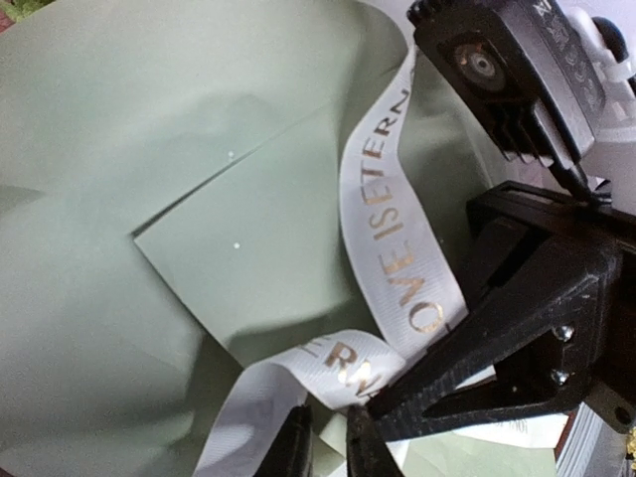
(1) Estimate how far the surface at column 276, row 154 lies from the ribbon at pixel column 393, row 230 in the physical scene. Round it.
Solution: Around 4 cm, point to point.
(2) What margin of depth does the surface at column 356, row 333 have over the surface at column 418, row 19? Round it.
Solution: 2 cm farther.
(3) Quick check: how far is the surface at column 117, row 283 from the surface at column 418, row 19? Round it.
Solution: The distance is about 10 cm.
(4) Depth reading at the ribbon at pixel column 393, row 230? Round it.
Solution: Maybe 9 cm.
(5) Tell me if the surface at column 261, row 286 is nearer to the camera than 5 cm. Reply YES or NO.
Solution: NO
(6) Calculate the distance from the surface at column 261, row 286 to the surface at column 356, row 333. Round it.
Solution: About 3 cm, straight-line.
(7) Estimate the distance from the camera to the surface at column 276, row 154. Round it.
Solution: Roughly 9 cm from the viewpoint.
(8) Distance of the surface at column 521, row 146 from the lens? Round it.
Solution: It's about 8 cm away.
